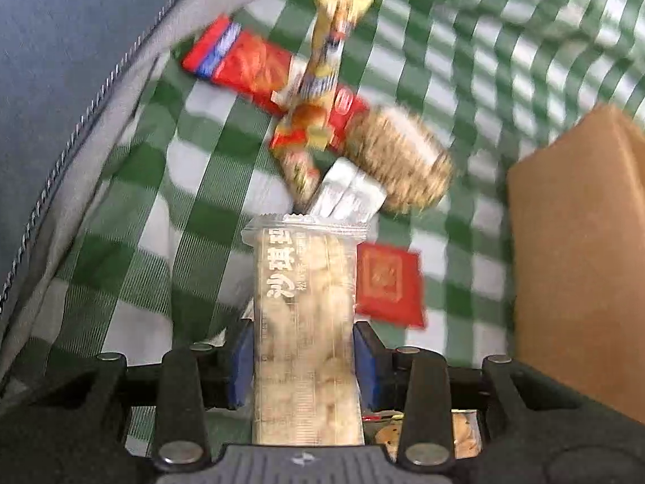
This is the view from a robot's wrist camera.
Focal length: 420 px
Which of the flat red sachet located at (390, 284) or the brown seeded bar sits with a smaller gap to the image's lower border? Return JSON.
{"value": "the flat red sachet"}
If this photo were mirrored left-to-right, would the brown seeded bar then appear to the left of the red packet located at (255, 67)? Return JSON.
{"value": "yes"}
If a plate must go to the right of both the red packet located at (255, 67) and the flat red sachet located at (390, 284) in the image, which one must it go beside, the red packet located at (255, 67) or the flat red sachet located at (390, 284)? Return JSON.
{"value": "the flat red sachet"}
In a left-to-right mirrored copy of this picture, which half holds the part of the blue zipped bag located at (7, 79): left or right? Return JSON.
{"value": "right"}
